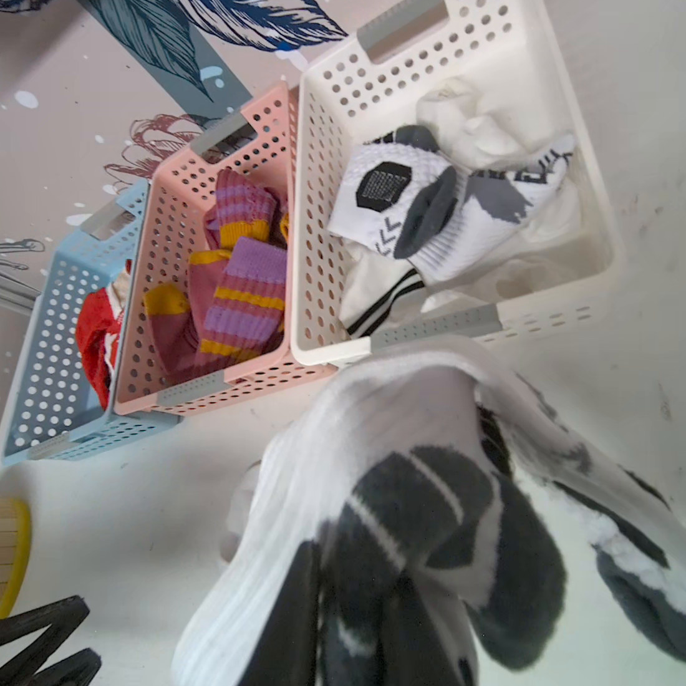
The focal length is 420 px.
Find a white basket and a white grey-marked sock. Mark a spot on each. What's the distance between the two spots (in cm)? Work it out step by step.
White basket: pixel (491, 47), depth ≈ 39.1 cm
White grey-marked sock: pixel (503, 197), depth ≈ 27.7 cm
Difference in the image plane ≈ 16.5 cm
Depth difference = 39.1 - 27.7 = 11.4 cm
Distance = √(difference in the image plane² + depth difference²) = √(16.5² + 11.4²) = 20.1 cm
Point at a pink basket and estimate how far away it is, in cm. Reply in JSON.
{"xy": [179, 197], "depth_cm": 53.9}
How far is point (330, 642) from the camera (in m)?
0.071
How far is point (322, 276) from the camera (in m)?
0.354
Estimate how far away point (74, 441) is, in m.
0.412
